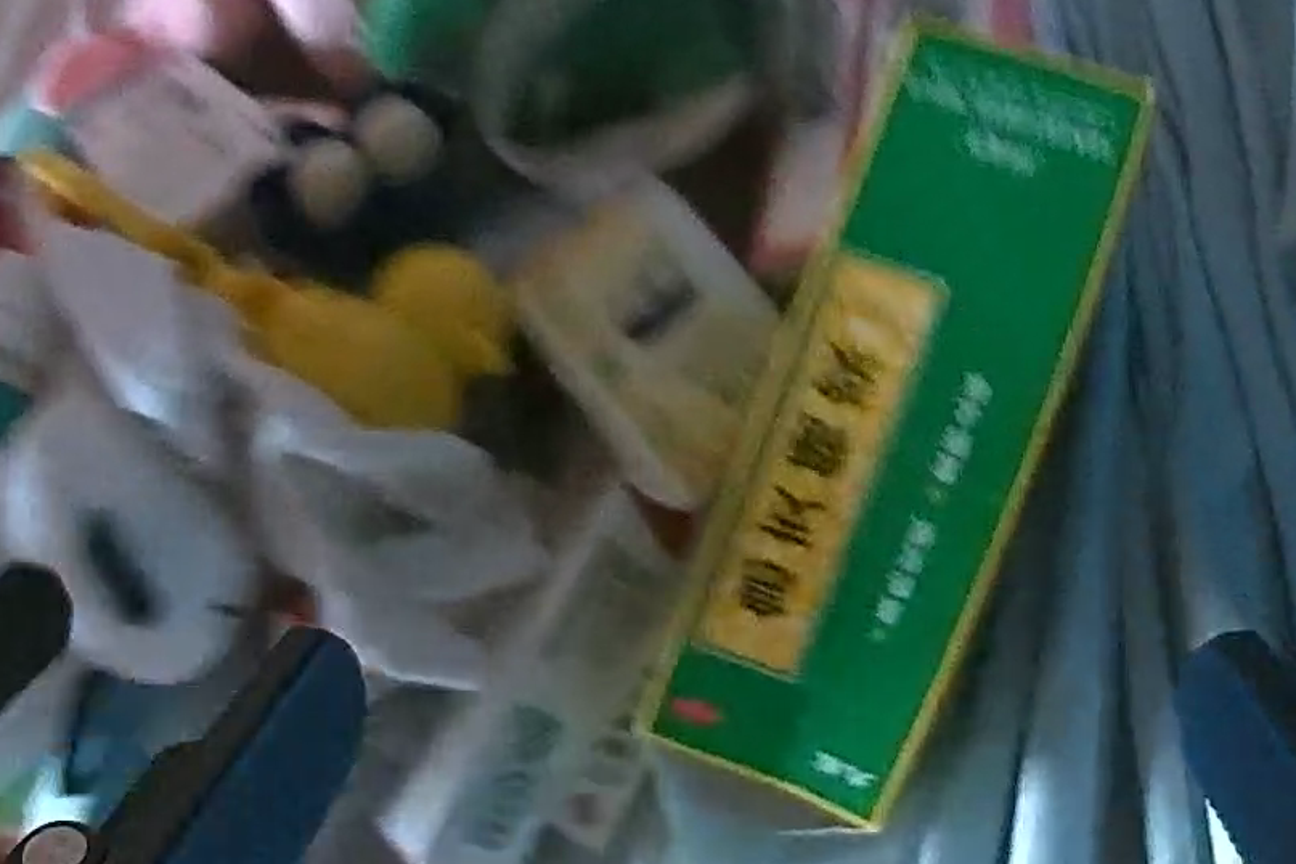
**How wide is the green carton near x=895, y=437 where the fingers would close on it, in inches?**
2.1 inches

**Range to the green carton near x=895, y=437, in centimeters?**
18.2 centimeters

